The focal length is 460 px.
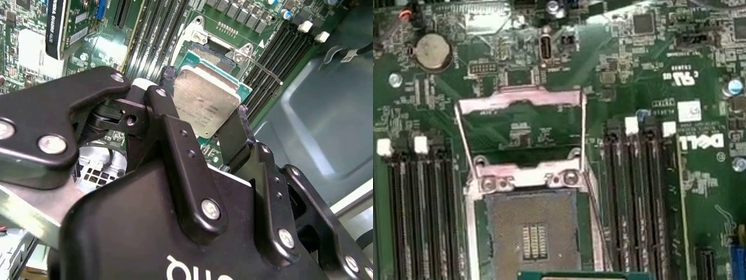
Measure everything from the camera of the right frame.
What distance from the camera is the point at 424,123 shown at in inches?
10.34

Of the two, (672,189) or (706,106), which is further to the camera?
(706,106)

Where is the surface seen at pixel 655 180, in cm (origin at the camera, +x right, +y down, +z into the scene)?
(5.3, 2.3, 25.9)

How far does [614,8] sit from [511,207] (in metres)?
0.128

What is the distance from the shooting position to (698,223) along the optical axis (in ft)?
0.863

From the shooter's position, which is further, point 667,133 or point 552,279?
point 667,133

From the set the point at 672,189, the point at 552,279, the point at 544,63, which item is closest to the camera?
the point at 552,279

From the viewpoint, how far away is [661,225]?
0.844 ft

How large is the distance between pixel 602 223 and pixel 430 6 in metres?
0.160

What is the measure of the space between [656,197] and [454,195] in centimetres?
11.3

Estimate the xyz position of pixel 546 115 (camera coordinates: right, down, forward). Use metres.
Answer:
(-0.007, -0.014, 0.265)

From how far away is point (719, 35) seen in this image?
10.63 inches

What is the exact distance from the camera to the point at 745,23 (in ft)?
0.891

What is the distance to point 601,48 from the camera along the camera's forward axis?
26.9 cm

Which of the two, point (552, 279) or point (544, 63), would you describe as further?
point (544, 63)

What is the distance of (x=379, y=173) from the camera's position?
0.843 feet

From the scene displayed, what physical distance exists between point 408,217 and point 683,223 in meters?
0.149

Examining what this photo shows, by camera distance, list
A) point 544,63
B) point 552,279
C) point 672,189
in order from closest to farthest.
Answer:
1. point 552,279
2. point 672,189
3. point 544,63

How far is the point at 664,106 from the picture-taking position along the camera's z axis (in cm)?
26.7

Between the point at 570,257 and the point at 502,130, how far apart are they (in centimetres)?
8.1

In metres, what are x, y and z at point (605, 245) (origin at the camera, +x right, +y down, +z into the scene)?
(0.026, 0.059, 0.258)

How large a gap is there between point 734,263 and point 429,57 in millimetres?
207

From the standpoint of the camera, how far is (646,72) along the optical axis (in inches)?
10.57
